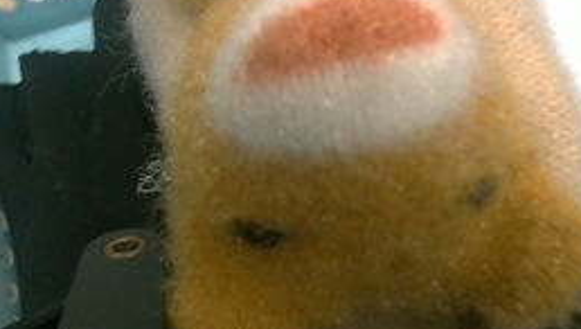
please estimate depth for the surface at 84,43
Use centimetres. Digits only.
24.3

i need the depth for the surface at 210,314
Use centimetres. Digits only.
6.1

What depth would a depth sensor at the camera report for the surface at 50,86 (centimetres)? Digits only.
19.8

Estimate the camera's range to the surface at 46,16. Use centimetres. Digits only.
24.2

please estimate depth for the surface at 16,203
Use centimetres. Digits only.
19.1

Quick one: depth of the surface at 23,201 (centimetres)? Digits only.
18.9

